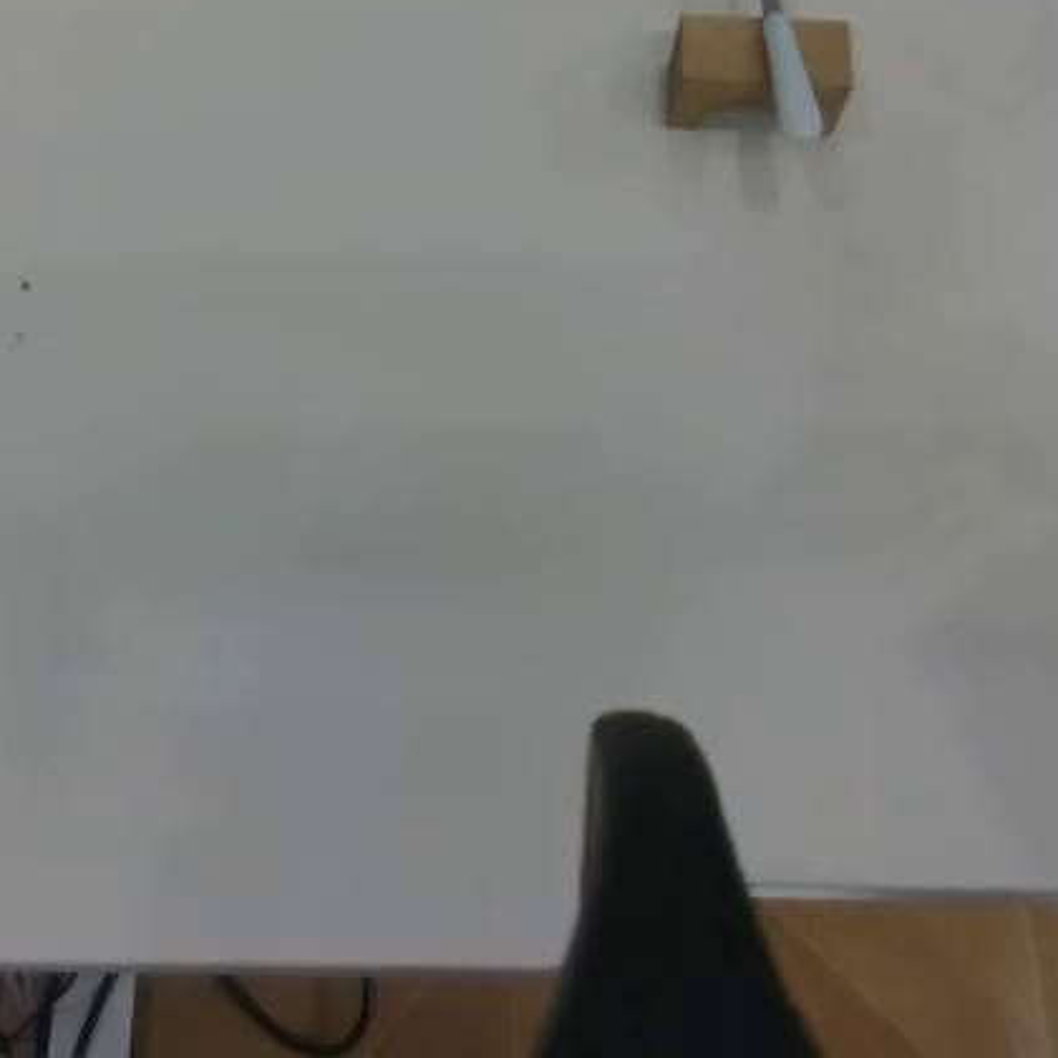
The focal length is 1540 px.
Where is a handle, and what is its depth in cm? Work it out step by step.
Position in the image: (794, 94)
Opposite edges: (779, 14), (803, 138)
Apparent size = √((803 − 779)² + (138 − 14)²) = 126 px
Physical size ≈ 4.7 cm
Depth = focal length × physical size ÷ apparent size = 1540 × 4.7 ÷ 126 = 57.4 cm
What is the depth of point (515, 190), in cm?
56.8
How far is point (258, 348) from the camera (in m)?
0.54
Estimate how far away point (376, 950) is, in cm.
44.9
